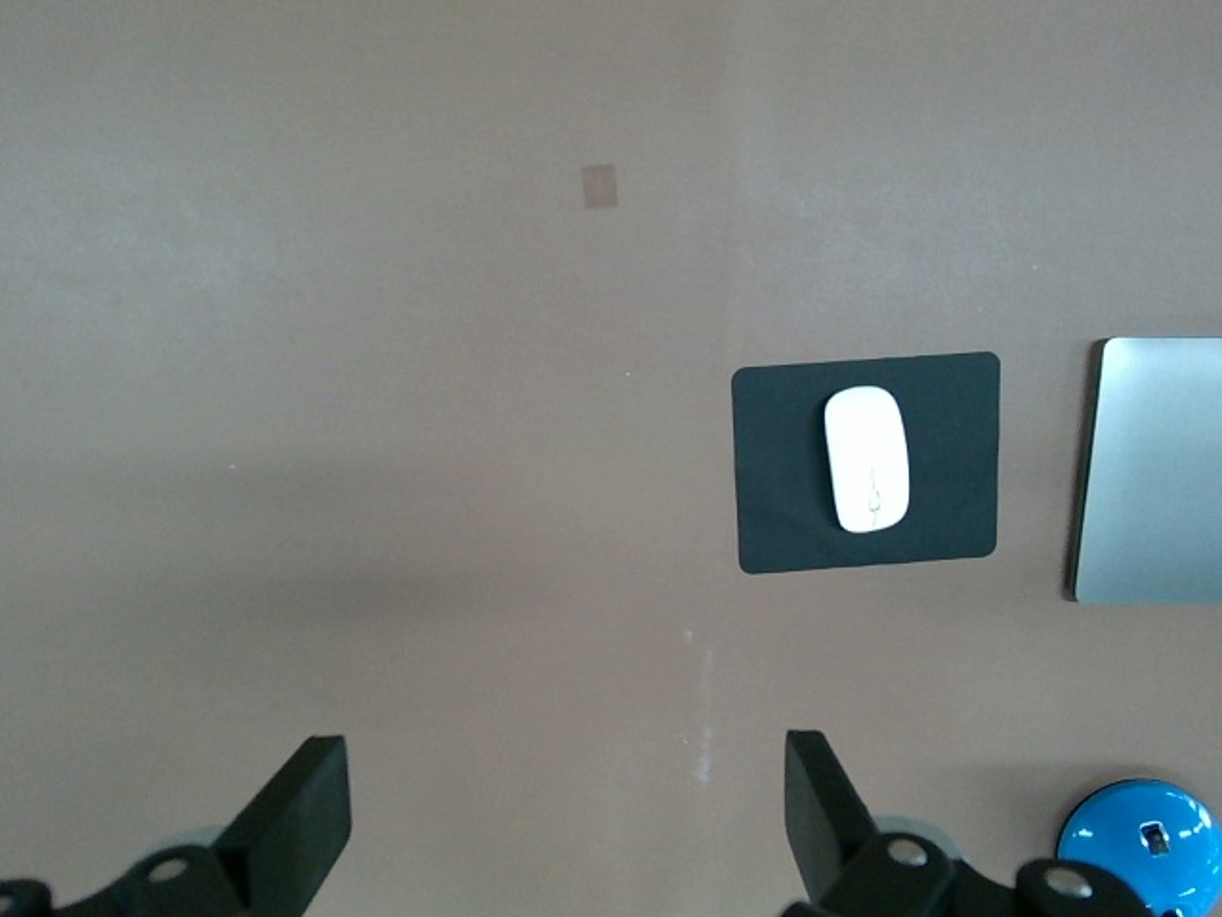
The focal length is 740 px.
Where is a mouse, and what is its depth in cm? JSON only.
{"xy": [867, 444], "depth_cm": 56.5}
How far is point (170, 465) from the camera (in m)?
0.561
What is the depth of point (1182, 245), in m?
0.551
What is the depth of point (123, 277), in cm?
53.5
